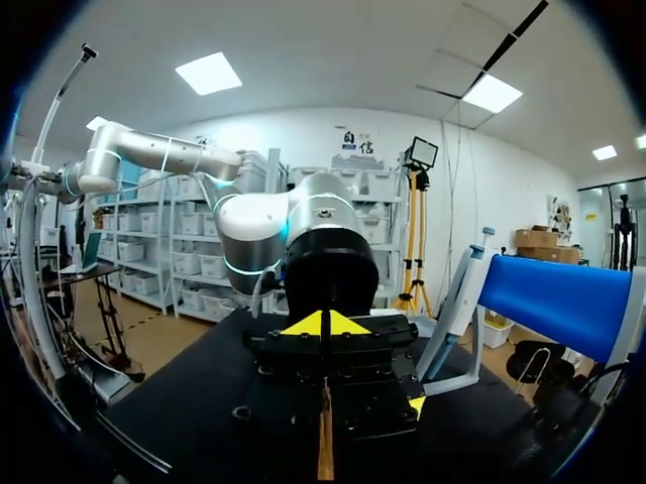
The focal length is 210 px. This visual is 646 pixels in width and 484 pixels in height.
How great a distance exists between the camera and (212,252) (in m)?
2.261

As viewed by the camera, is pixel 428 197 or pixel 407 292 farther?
pixel 428 197

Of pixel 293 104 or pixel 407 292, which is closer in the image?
pixel 407 292

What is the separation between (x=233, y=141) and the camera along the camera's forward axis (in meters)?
2.372

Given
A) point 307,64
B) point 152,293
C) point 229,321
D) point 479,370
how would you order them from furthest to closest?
point 152,293
point 307,64
point 229,321
point 479,370

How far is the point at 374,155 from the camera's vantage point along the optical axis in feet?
7.621

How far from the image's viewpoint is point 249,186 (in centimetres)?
187.7

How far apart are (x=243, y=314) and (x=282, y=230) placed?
49.8cm

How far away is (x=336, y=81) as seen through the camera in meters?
1.812

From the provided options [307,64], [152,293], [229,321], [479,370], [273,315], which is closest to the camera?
[479,370]

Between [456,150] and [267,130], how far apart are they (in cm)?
247.8

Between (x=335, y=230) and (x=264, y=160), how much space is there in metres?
2.179

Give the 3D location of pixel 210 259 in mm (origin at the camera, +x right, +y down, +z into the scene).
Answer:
(-1145, 233, 1854)

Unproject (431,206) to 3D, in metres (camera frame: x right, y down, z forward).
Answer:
(1.238, -0.353, 2.308)

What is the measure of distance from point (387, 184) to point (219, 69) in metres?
2.029

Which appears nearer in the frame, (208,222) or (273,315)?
(273,315)

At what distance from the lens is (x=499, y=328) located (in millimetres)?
1347

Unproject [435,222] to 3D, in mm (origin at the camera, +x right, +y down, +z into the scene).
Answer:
(1287, -161, 2305)

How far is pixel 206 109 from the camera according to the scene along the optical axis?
213.7 cm

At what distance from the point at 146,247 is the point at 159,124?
1.925m

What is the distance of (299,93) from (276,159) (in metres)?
0.987

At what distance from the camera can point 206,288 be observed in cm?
206.1

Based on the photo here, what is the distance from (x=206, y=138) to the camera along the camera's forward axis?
7.822 ft
